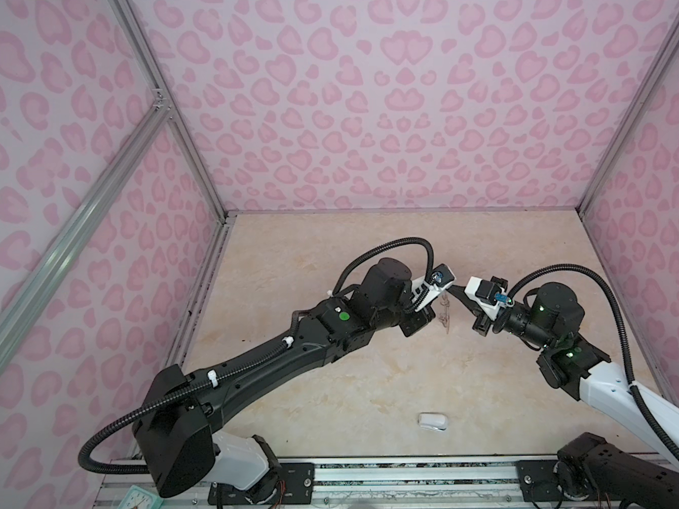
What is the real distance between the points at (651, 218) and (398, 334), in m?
0.713
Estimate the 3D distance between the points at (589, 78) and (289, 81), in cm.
73.8
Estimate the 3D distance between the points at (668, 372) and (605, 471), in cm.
48.4
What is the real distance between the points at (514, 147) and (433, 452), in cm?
81.5
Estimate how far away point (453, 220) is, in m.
1.209
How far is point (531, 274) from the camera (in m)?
0.567
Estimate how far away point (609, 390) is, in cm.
53.1
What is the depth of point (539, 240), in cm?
115.3
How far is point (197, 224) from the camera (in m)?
1.143
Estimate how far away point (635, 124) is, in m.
0.990
